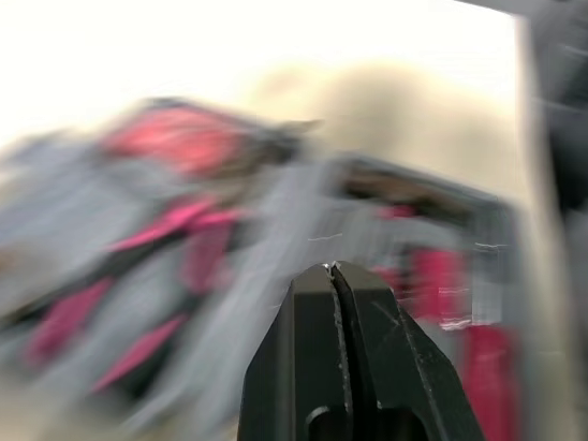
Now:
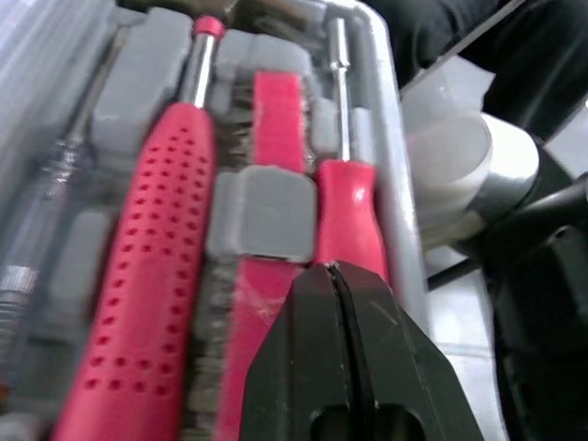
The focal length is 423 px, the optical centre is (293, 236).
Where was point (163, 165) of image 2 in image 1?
hidden
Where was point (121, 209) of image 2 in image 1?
hidden
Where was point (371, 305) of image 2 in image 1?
on the gripper
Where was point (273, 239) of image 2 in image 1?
hidden
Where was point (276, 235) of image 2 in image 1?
hidden
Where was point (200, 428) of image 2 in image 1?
out of view
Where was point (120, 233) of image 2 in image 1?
hidden
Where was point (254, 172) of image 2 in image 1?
hidden
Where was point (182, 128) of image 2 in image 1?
hidden
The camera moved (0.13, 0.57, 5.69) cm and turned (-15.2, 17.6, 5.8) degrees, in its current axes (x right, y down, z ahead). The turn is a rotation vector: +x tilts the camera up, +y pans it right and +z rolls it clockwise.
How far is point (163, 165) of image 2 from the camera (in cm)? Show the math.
In image 1: hidden, so can't triangulate
Depth by eye ≈ 11.4 cm
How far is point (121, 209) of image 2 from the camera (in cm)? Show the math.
In image 1: hidden, so can't triangulate
Depth by eye ≈ 11.4 cm
